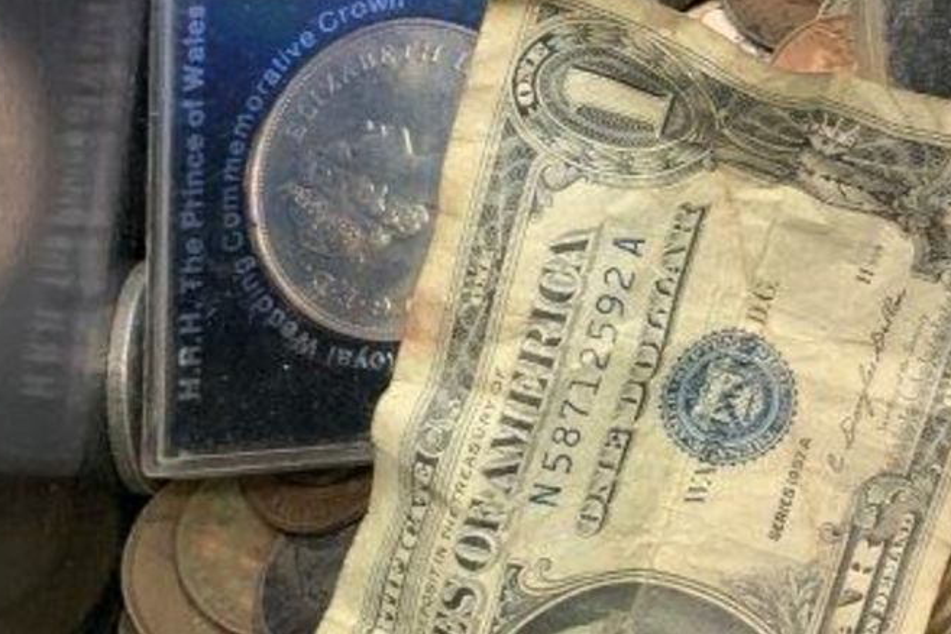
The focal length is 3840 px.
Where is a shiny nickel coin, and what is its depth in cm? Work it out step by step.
Location: (356, 174)
Opposite edges: (314, 322), (401, 19)
Size in the image = √((401 - 314)² + (322 - 19)²) = 315 px
Physical size ≈ 3.7 cm
Depth = focal length × physical size / size in the image = 3840 × 3.7 / 315 = 45.1 cm
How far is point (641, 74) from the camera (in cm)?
43.3
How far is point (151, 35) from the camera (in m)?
0.450
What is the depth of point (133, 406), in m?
0.441
